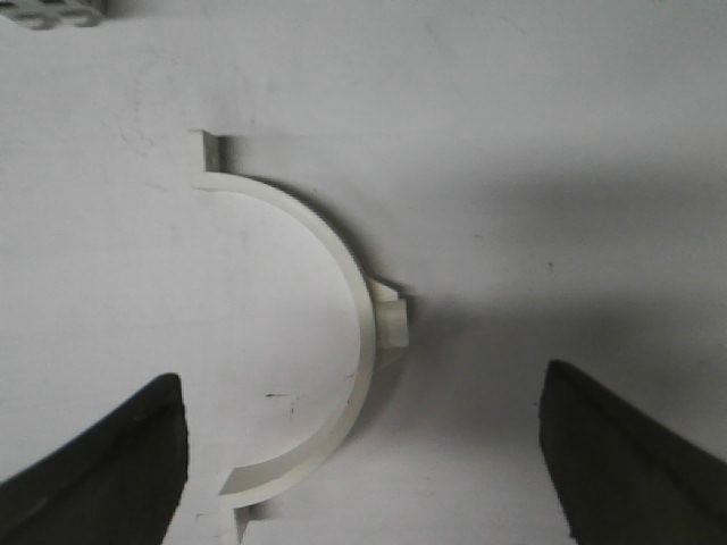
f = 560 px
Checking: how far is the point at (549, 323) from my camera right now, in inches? 8.5 in
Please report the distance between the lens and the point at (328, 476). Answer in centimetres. 22.2 cm
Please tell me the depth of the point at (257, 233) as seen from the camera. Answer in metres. 0.218 m
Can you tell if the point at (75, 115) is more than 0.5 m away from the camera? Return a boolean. false
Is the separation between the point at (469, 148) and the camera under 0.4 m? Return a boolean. true
